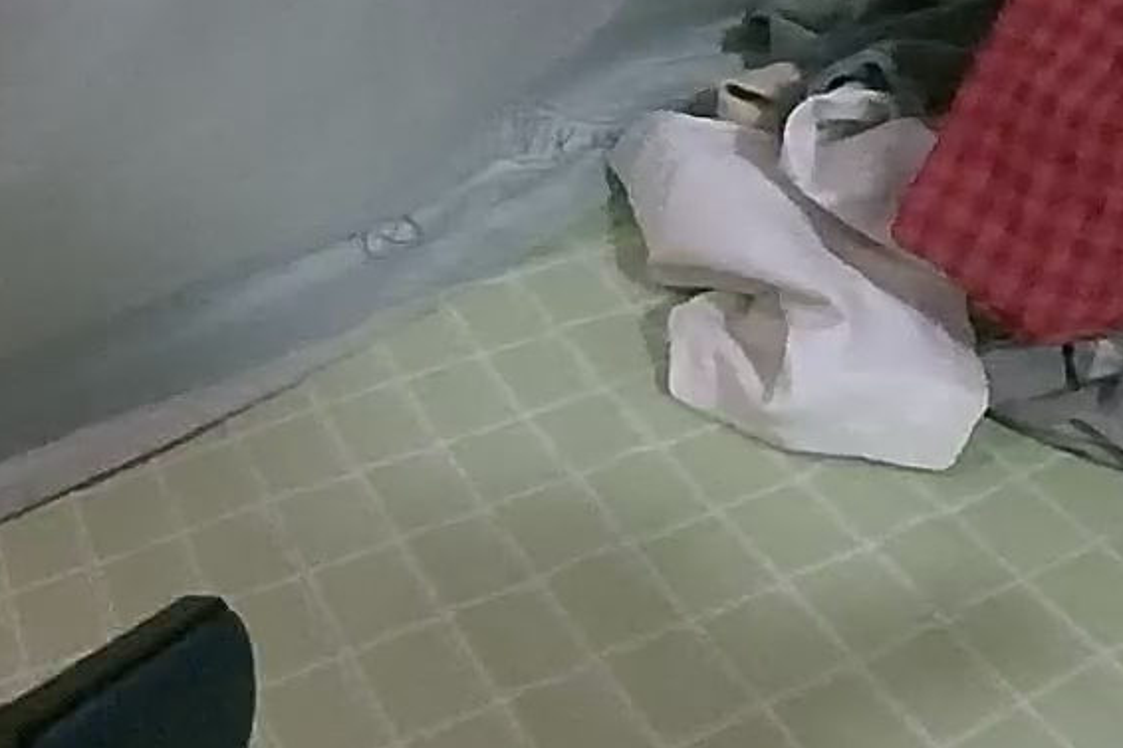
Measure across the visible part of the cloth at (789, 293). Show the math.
True size ≈ 10.3 cm
Endpoints: (670, 320), (920, 264)
Apparent size = √((920 - 670)² + (320 - 264)²) = 256 px
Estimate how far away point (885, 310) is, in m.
0.552
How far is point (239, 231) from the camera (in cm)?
58.0
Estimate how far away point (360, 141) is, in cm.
60.6
